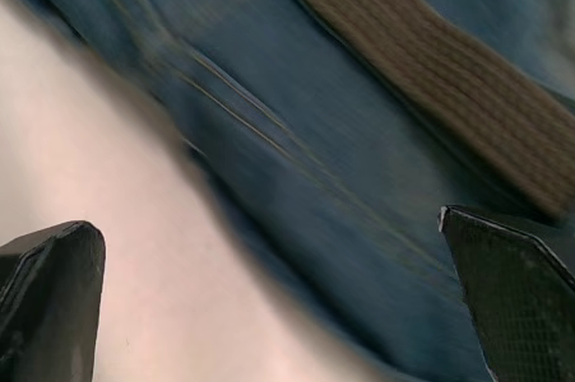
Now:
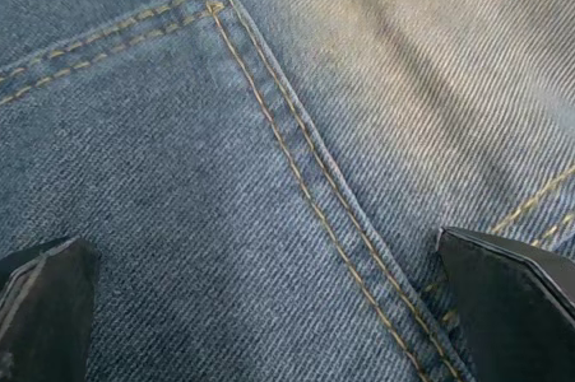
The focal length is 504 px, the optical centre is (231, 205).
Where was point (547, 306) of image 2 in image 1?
on the gripper
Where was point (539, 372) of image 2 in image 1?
on the gripper
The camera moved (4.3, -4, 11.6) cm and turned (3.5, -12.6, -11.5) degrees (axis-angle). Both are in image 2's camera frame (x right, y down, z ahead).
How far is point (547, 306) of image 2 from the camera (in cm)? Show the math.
Match in image 1: it moves with the camera, so can't triangulate
Estimated depth ≈ 6.8 cm
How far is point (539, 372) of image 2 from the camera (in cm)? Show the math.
Match in image 1: it moves with the camera, so can't triangulate
Estimated depth ≈ 7.1 cm
